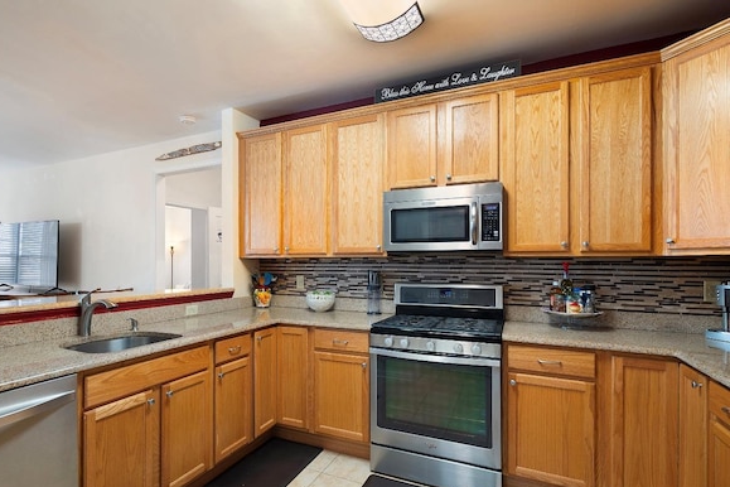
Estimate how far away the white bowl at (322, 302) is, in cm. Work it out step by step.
Edges: (305, 301), (335, 301)
Actual size ≈ 23.1 cm
Size in pixels = 335 - 305 = 30 px
Focal length ≈ 380 px
Distance from the camera = focal length · actual size / size in pixels = 380 · 23.1 / 30 = 292.6 cm
